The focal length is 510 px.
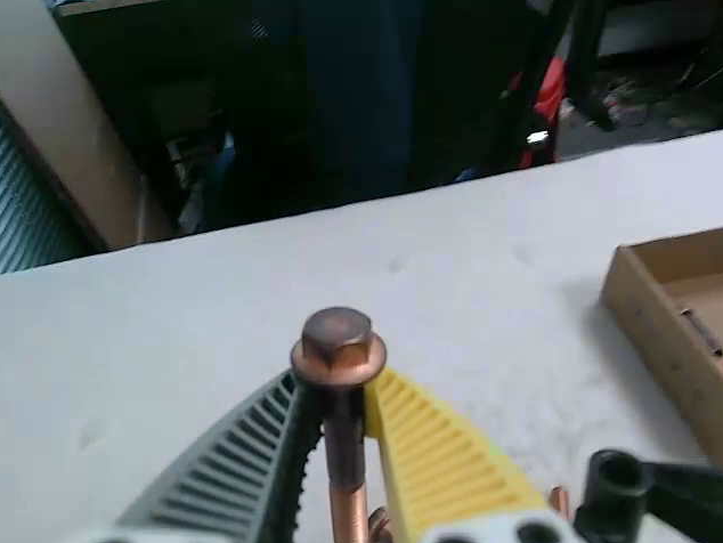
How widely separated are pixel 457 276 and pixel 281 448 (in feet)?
1.11

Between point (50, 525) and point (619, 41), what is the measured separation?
2525mm

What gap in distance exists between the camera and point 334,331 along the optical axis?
114mm

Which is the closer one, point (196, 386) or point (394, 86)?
point (196, 386)

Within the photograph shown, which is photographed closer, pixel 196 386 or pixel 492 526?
pixel 492 526

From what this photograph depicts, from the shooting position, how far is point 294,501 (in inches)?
3.71

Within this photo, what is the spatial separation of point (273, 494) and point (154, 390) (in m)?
0.35

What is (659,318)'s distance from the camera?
329 mm

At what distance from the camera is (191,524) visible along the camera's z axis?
7.8 cm

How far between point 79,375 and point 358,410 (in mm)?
381

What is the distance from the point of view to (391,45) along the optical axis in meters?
0.67

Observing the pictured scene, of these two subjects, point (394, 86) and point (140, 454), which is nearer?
point (140, 454)

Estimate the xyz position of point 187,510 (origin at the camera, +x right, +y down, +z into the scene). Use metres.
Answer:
(-0.027, 0.038, 0.081)

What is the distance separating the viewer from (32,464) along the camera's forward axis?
368 mm

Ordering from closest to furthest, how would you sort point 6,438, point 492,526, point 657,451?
point 492,526 → point 657,451 → point 6,438

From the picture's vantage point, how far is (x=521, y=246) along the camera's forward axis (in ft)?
1.42

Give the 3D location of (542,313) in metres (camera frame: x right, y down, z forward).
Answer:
(0.133, 0.031, 0.377)

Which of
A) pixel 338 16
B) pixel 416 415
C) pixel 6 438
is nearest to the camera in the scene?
pixel 416 415

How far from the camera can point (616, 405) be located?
32.0cm

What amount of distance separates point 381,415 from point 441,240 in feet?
1.19

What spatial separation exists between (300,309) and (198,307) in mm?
96

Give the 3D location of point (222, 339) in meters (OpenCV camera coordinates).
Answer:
(-0.113, 0.055, 0.421)

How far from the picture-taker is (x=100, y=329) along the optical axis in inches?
18.04
